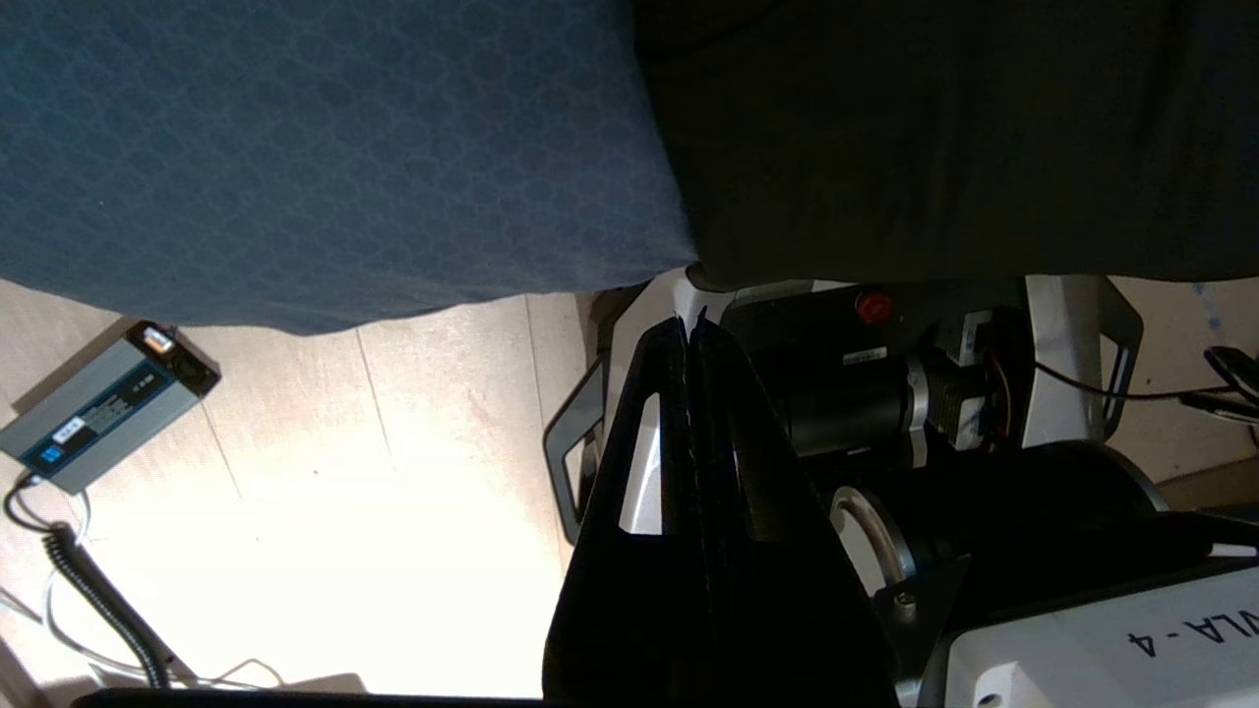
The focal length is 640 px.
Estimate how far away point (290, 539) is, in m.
0.861
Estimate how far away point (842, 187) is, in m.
0.163
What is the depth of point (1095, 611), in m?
0.295
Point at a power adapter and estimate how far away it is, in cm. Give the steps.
Position in the image: (109, 408)
Edge pixels: (77, 367), (138, 448)
Size in the image = √((138 − 77)² + (448 − 367)²) = 101 px
True size ≈ 10.9 cm
Depth = focal length × true size / size in the image = 640 × 10.9 / 101 = 69.1 cm
